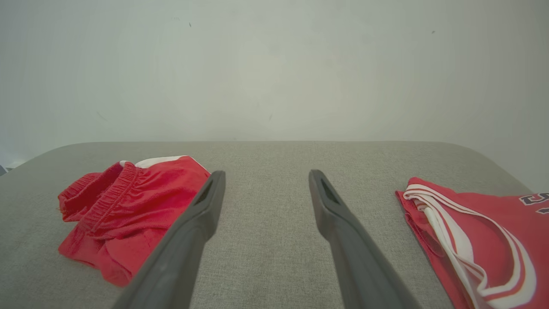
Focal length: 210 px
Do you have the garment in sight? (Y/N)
Y.

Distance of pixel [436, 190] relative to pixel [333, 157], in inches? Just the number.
6.2

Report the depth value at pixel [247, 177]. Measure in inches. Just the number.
13.1

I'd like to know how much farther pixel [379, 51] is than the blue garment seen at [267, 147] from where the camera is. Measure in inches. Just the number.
Not in view.

